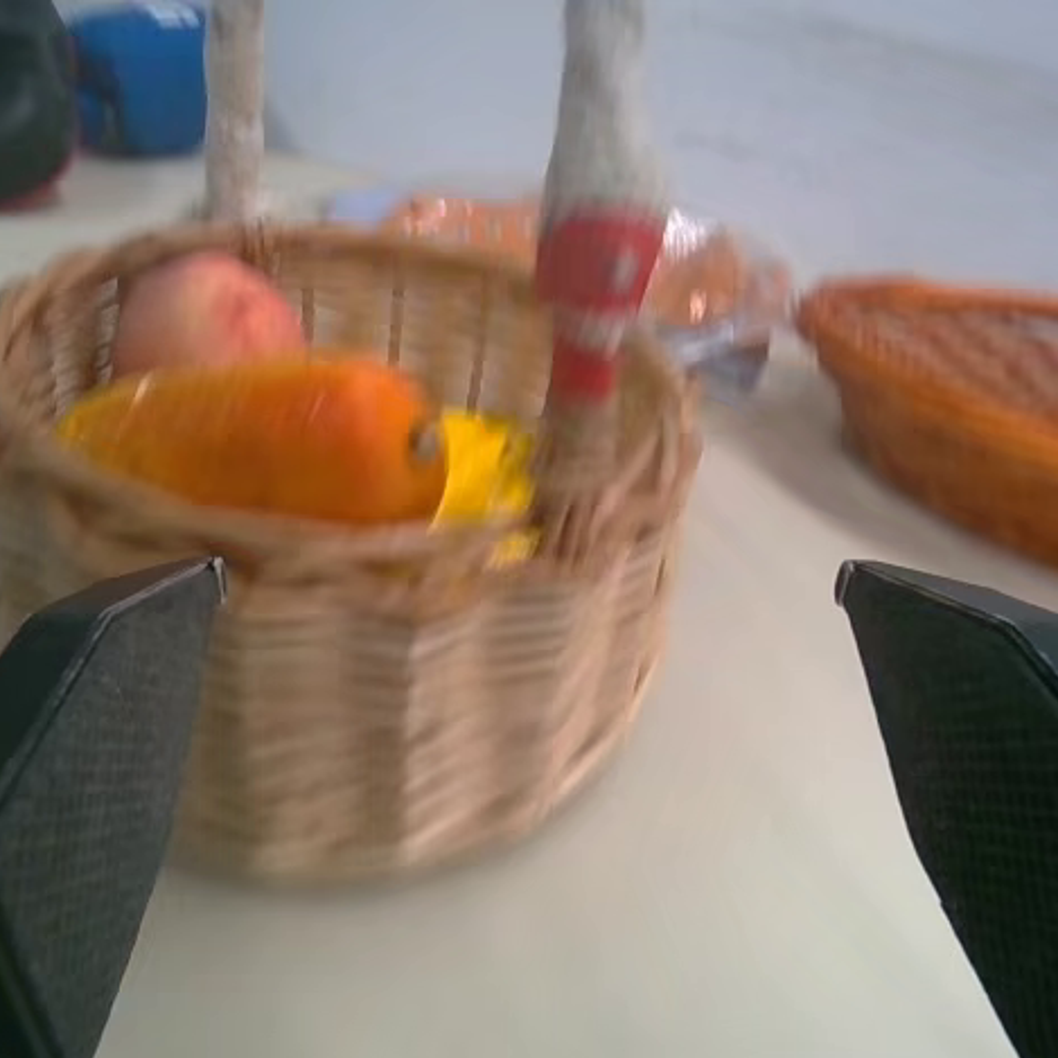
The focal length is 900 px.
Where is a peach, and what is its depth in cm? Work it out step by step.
Pixel: (201, 310)
Edge pixels: (118, 319), (284, 301)
Apparent span = √((284 - 118)² + (319 - 301)²) = 167 px
Physical span ≈ 5.2 cm
Depth = focal length · physical span / apparent span = 900 · 5.2 / 167 = 28.0 cm
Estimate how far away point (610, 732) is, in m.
0.229
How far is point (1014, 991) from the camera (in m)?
0.070
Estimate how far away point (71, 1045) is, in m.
0.064
